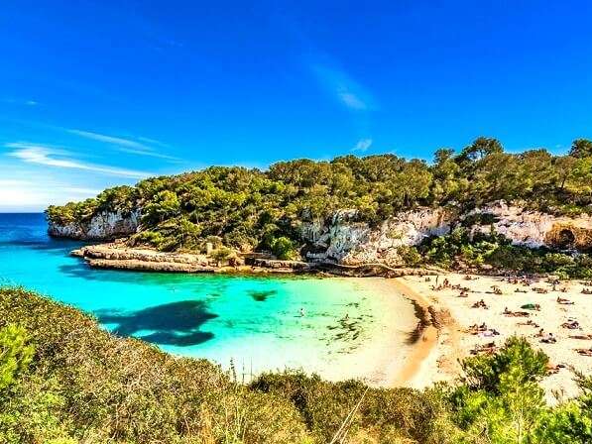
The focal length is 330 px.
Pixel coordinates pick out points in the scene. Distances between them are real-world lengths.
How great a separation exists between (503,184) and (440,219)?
880cm

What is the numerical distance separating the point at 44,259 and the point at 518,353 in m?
55.6

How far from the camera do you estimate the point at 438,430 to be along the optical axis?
23.7 feet

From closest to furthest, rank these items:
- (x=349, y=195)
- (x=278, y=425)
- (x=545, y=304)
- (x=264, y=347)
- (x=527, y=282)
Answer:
(x=278, y=425) → (x=264, y=347) → (x=545, y=304) → (x=527, y=282) → (x=349, y=195)

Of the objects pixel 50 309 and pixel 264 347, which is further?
pixel 264 347

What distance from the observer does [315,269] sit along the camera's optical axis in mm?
39350

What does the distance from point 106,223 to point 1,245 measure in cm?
1765

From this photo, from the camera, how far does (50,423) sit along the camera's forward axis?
5.13 metres

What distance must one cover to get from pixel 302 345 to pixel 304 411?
10.6m

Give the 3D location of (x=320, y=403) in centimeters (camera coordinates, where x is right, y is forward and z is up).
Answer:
(64, 855, -470)

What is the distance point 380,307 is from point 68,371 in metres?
22.0

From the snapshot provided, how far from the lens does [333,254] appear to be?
41.0m

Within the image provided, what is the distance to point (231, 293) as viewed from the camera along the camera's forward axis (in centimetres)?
3019

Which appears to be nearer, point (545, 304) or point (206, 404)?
point (206, 404)

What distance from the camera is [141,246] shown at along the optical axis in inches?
1934

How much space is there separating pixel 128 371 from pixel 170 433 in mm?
2113

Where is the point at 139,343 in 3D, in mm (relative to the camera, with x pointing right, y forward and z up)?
(-5262, 11197, -4087)

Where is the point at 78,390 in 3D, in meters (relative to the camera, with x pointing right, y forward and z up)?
(-4.07, 6.25, -3.17)

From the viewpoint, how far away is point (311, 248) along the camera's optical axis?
42979mm

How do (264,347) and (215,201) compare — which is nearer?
(264,347)

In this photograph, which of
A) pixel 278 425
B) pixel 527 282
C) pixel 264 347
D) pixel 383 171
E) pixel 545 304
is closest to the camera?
pixel 278 425

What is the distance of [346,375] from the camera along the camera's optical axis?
15114mm

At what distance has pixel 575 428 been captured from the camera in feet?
16.0
